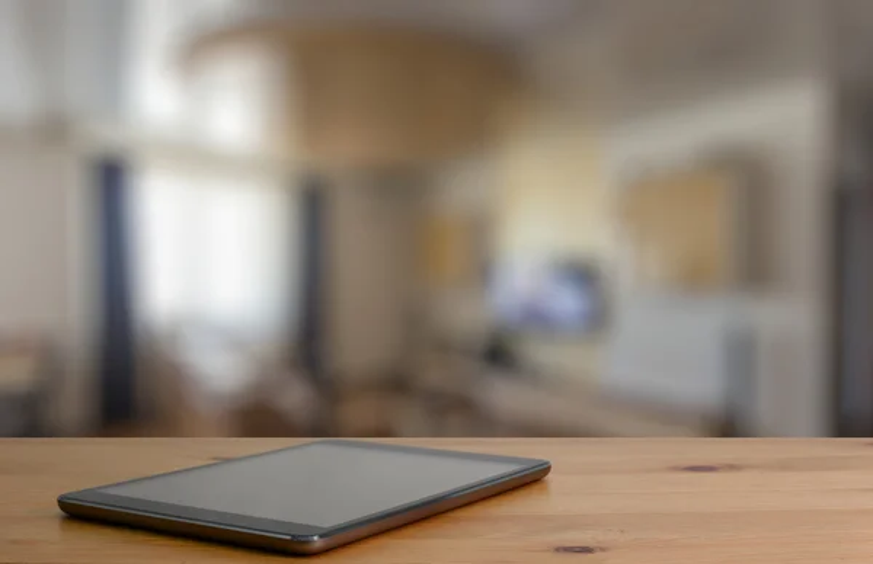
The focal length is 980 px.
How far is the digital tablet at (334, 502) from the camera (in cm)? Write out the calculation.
Edges: (60, 506), (550, 466)
Real size ~ 19.4 cm
Size in pixels = sqrt((550 - 60)**2 + (506 - 466)**2) = 492 px
Depth = focal length * real size / size in pixels = 980 * 19.4 / 492 = 38.6 cm
